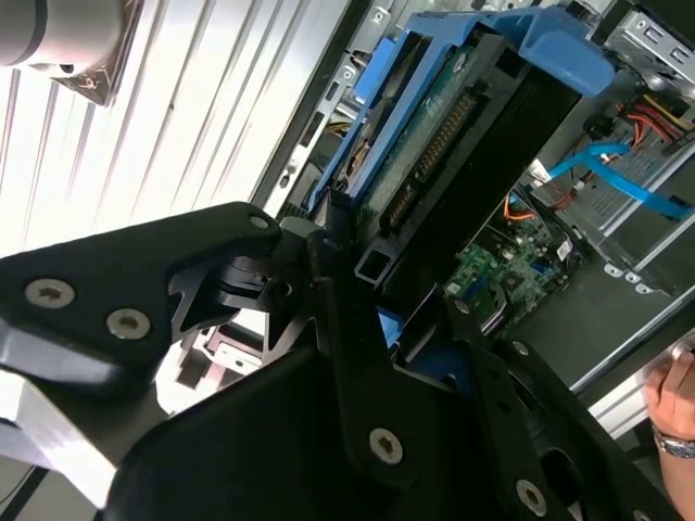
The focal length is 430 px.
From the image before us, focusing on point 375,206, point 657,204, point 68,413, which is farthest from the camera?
point 657,204

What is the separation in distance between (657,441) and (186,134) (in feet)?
2.621

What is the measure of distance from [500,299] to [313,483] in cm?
44.2

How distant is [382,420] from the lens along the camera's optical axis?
0.222ft

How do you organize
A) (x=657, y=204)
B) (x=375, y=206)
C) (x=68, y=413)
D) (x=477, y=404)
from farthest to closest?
(x=657, y=204) → (x=375, y=206) → (x=477, y=404) → (x=68, y=413)

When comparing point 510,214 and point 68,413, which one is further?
point 510,214

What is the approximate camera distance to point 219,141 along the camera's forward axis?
1.573ft

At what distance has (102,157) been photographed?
19.54 inches

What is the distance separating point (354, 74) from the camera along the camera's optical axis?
0.278 m

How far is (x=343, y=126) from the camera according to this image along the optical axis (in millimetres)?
385

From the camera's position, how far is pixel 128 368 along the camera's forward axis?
0.062 m

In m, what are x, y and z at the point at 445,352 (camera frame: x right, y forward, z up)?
(0.025, 0.108, -0.024)

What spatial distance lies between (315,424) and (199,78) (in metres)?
0.459

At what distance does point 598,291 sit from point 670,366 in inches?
9.73

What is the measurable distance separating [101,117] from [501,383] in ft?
1.711

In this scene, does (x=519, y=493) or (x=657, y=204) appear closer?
(x=519, y=493)

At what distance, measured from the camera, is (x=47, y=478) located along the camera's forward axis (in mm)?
1422

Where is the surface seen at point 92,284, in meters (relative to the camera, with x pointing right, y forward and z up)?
(-0.041, 0.070, -0.004)

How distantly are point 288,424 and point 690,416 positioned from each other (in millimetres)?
690

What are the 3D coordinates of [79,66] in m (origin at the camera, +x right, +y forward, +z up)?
(-0.258, 0.414, 0.187)

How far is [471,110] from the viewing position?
4.06 inches

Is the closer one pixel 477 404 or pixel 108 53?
pixel 477 404

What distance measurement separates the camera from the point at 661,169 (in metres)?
0.320
